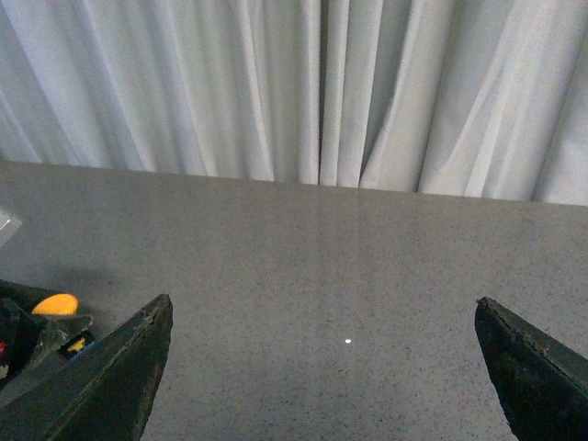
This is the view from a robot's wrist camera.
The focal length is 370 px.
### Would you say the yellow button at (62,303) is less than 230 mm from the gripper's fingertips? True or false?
False

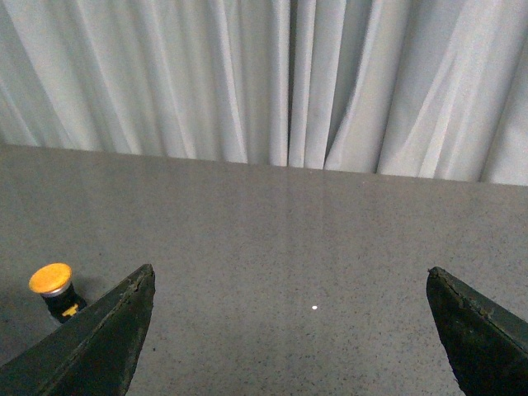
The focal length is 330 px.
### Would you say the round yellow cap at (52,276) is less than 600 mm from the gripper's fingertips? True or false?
True

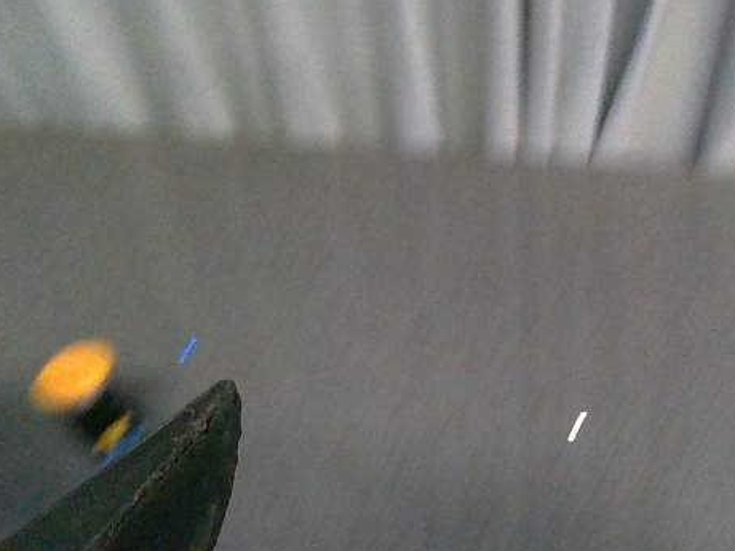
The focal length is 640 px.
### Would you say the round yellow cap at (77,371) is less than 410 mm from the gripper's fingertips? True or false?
True

